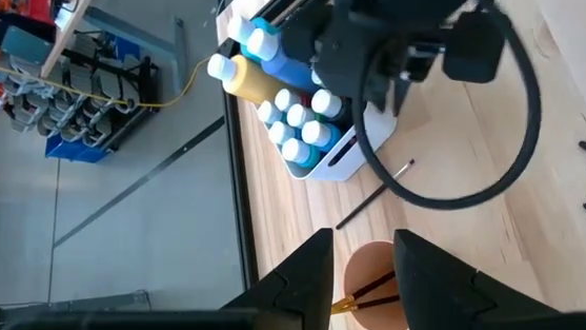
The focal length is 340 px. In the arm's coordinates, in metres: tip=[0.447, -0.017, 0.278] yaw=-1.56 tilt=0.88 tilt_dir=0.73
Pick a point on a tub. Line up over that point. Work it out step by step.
Tub: pixel (347, 153)
Spot straight below the gripper: (532, 269)
Offset right in the image ≈ -0.167 m
Offset up in the image ≈ 0.141 m
Image right, in the arm's axes = (cos(yaw), sin(yaw)) = (cos(-1.56), sin(-1.56)) = (0.011, -1.000)
Image up, in the arm's axes = (-sin(yaw), cos(yaw)) = (1.000, 0.011)
Move = offset right × image right + offset up × image up = -0.167 × (0.011, -1.000) + 0.141 × (1.000, 0.011) = (0.139, 0.169) m
Goal = tip + move = (0.447, -0.017) + (0.139, 0.169) = (0.586, 0.152) m
Distance to move = √(0.139² + 0.169²) = 0.219 m
Lined up to begin with (within 0.02 m)? 0.219 ≥ 0.02, so no
